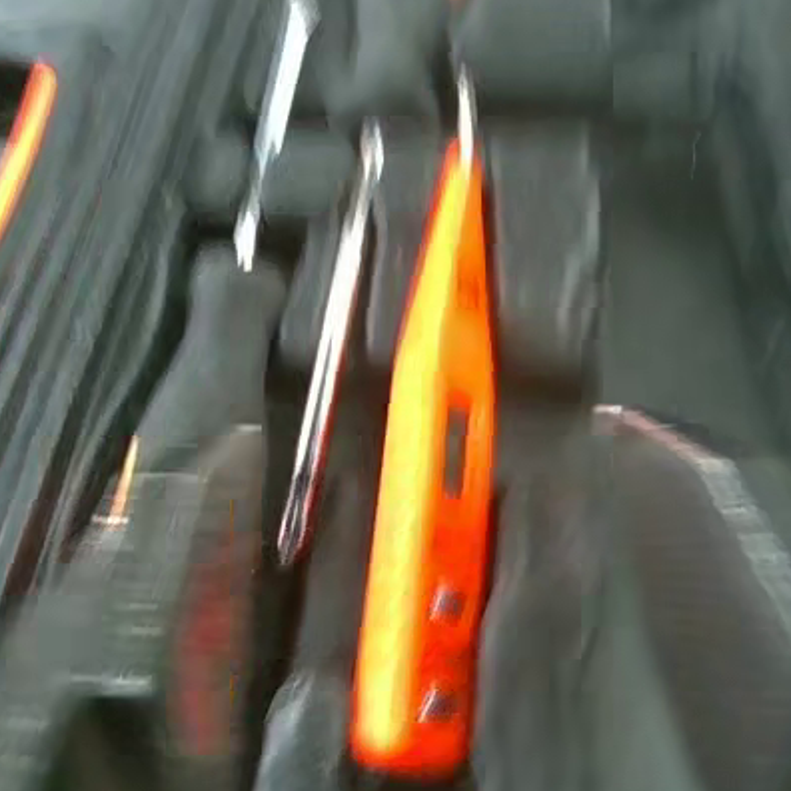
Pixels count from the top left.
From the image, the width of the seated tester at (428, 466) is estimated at two centimetres.
